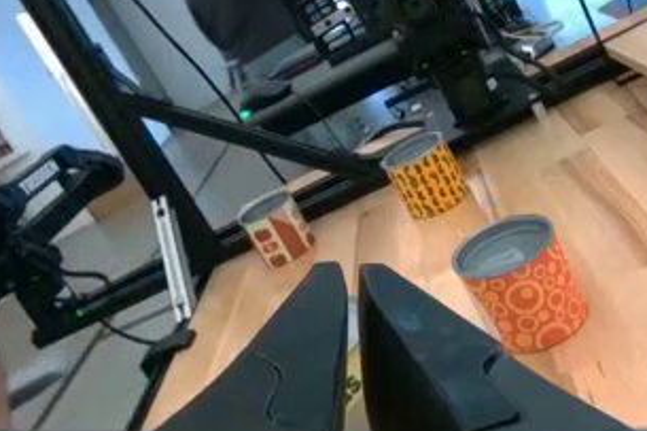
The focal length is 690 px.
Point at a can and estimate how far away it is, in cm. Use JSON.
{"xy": [512, 264], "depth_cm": 40.6}
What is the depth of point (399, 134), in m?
0.890
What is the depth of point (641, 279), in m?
0.413
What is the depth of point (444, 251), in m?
0.571
